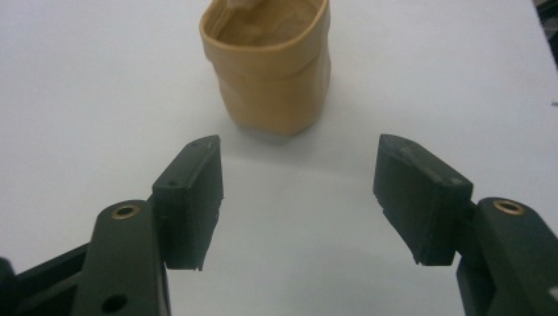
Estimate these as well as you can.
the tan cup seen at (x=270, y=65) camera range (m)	0.142
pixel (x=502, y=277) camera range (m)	0.055
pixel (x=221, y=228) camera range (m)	0.172
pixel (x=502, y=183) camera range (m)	0.170
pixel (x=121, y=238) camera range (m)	0.061
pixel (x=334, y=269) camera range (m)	0.155
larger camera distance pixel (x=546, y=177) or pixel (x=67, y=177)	pixel (x=67, y=177)
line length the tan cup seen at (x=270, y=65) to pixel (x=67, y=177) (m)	0.168
